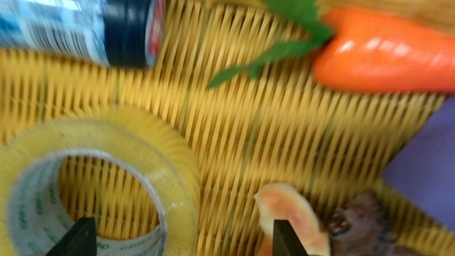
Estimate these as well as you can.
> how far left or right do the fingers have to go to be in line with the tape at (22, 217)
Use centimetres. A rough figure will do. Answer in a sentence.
With respect to the gripper tips, the lateral displacement of the tape at (22, 217) is 9 centimetres to the left.
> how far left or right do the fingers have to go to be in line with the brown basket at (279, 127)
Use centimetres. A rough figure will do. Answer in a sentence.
With respect to the gripper tips, the lateral displacement of the brown basket at (279, 127) is 5 centimetres to the right.
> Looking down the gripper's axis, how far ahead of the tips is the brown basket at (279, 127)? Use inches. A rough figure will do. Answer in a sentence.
The forward distance from the fingertips along the tool axis to the brown basket at (279, 127) is 1 inch.
